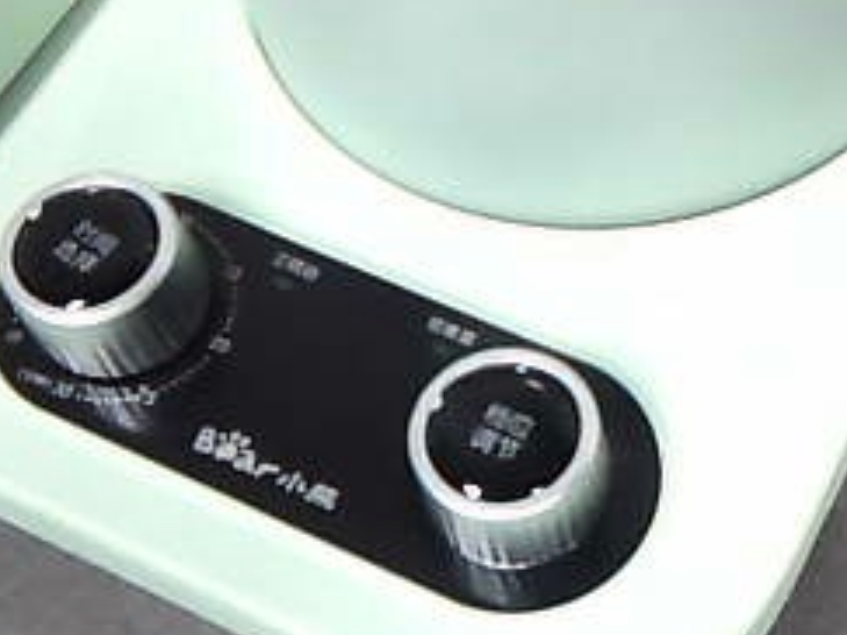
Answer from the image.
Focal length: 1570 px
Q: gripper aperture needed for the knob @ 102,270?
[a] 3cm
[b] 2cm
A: a
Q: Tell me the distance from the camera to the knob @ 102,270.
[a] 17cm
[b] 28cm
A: b
